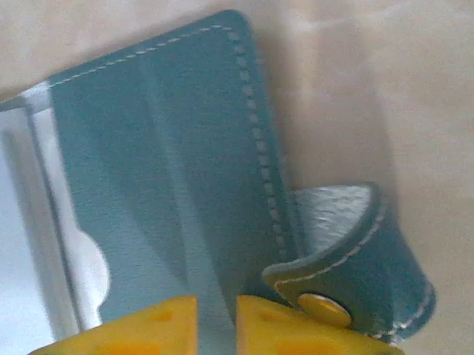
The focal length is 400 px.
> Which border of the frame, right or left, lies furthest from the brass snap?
left
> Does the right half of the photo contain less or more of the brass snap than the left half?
more
